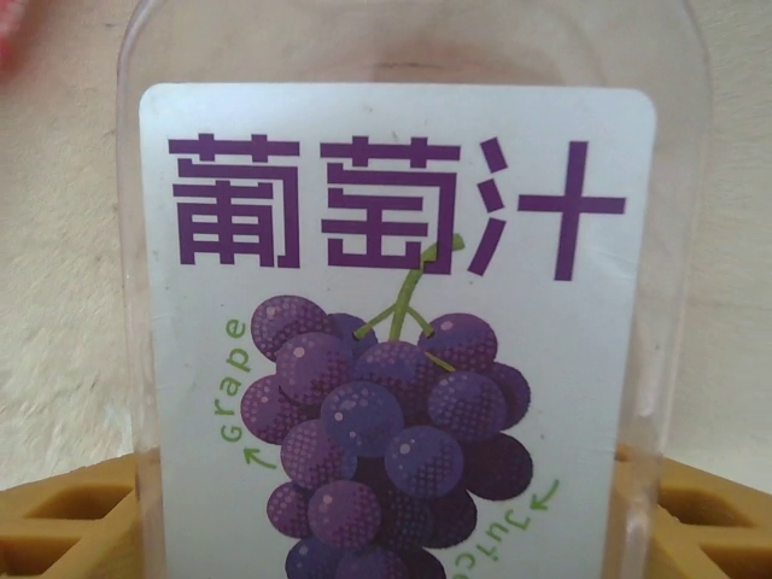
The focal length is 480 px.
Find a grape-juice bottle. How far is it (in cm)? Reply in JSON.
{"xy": [408, 214], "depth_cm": 5.3}
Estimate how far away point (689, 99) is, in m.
0.096
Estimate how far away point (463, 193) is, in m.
0.053
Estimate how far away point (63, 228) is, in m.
0.112
